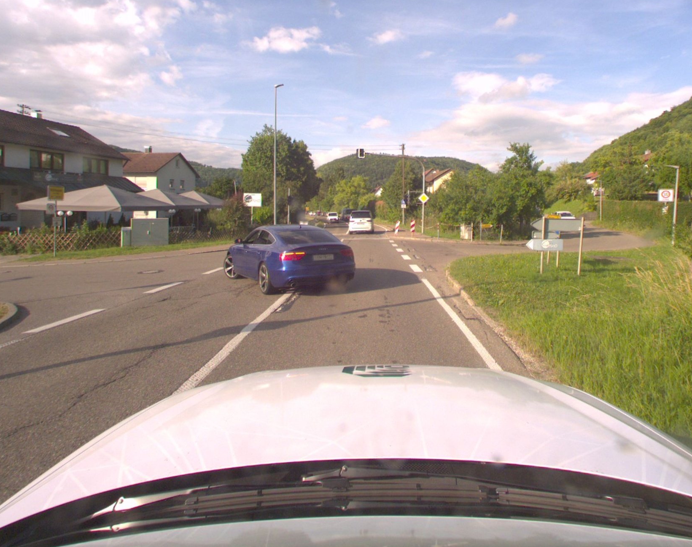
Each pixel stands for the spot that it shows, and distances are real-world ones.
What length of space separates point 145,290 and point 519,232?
2375 cm

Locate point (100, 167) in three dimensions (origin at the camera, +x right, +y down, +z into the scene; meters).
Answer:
(-22.36, -9.72, 37.86)

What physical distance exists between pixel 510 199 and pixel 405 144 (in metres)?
26.1

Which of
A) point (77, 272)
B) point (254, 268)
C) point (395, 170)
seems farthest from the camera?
point (395, 170)

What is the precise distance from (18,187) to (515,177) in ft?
117

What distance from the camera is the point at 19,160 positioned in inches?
1190

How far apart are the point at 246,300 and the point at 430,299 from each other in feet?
11.1

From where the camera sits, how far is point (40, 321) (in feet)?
23.8

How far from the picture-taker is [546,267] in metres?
11.7

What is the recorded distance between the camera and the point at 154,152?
52.8 m

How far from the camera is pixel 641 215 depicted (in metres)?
32.3

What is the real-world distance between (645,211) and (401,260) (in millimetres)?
28611

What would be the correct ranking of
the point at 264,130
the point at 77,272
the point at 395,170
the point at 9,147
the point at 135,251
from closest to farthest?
the point at 77,272, the point at 135,251, the point at 9,147, the point at 395,170, the point at 264,130

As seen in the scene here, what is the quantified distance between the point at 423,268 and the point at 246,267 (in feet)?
16.0

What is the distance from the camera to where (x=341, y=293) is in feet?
27.0

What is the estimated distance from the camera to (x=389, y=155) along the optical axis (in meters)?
29.4

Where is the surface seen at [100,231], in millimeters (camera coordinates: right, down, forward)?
(-13389, -2369, 23276)

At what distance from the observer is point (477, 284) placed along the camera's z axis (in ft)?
26.6

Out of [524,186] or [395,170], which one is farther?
[395,170]

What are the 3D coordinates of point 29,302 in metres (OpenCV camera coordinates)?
(-6.55, 0.54, 9.15)

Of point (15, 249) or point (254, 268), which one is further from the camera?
point (15, 249)

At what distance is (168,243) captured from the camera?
78.6 feet

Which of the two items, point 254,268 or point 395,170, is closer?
point 254,268
